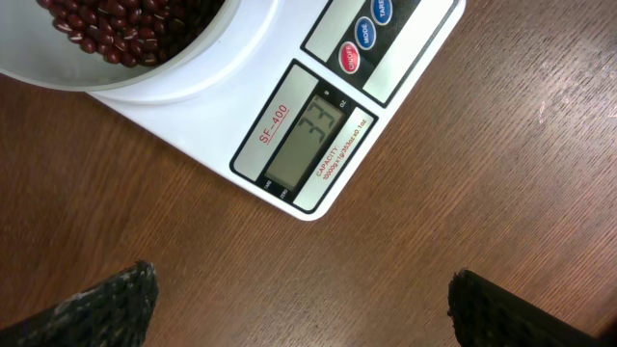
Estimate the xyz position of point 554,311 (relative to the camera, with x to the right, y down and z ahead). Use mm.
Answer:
(170, 95, 215)

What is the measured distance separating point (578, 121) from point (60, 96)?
31.4 centimetres

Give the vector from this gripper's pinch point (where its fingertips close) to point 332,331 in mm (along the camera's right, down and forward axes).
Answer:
(17, 76, 122)

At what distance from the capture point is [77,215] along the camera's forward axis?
0.201 m

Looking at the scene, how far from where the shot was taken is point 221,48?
0.145 m

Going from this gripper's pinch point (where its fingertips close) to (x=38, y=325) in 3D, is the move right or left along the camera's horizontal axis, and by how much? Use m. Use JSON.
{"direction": "left", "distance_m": 0.051}

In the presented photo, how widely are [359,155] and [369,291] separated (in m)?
0.097

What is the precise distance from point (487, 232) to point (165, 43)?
0.214 metres

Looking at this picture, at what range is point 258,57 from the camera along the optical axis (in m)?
0.158

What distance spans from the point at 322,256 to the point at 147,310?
0.130 meters

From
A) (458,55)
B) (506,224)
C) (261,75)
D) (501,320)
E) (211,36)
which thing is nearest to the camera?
(501,320)

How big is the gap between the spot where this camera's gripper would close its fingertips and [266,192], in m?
0.089

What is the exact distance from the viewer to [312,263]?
0.680 ft

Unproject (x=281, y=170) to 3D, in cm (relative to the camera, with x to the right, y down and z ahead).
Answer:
(-1.6, -0.2, 17.5)

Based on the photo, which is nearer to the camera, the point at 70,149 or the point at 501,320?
the point at 501,320

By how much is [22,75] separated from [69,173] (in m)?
0.116

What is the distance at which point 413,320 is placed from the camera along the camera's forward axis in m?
0.216

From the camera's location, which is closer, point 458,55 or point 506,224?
point 458,55

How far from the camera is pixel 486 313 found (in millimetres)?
80

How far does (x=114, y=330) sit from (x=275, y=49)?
13.3 centimetres

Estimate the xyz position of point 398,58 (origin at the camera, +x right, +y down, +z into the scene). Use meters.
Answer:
(0.047, -0.061, 0.165)

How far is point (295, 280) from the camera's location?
21.0 cm

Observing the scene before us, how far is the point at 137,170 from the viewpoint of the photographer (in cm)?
19.5

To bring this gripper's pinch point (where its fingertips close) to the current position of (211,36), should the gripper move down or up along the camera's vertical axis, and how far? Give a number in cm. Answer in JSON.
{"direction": "up", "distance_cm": 8.5}

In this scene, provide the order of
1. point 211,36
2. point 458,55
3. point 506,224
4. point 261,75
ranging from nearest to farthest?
point 211,36 → point 261,75 → point 458,55 → point 506,224

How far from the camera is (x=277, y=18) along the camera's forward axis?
0.504 feet
